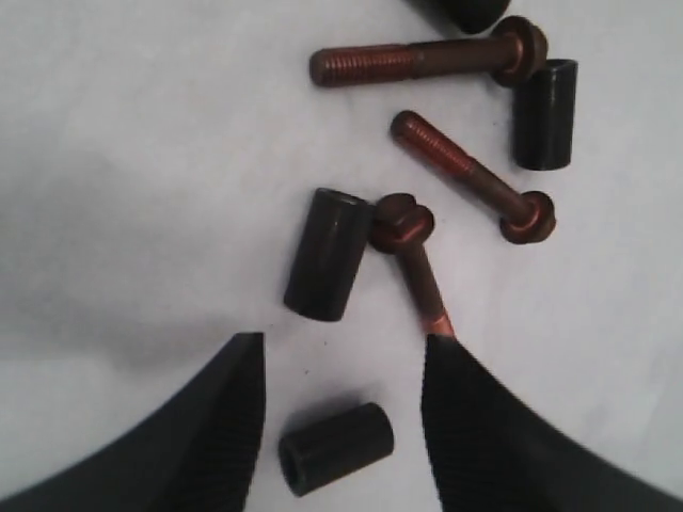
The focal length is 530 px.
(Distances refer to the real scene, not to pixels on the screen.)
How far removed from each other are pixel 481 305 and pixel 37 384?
137 millimetres

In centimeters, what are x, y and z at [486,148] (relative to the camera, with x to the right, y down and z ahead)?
(4.6, -2.7, 16.9)

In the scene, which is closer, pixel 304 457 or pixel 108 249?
pixel 108 249

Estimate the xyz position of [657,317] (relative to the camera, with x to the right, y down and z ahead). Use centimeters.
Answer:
(15.2, 4.0, 25.6)

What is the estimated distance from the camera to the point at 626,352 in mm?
251

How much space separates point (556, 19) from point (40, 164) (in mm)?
152

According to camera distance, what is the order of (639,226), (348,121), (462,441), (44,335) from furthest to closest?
(639,226), (348,121), (44,335), (462,441)

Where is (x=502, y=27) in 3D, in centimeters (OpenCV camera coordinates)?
(4.5, -5.8, 14.9)

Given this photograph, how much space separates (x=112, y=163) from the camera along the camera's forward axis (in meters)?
0.115

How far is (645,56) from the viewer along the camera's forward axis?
195mm

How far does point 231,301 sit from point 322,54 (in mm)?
66

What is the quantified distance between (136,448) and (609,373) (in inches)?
9.29

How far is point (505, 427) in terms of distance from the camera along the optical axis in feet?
0.262

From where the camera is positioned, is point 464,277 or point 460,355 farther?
point 464,277

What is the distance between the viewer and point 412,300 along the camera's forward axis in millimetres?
170

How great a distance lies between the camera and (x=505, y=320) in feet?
0.650

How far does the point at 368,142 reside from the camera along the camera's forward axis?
0.146 meters

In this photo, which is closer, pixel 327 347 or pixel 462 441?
pixel 462 441

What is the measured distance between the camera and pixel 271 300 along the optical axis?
14.4 cm

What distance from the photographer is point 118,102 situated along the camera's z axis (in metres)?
0.112

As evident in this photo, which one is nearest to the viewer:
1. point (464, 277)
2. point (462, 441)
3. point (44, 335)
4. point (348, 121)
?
point (462, 441)

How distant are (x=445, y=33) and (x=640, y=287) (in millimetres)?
161

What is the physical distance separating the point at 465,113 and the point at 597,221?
0.086 m
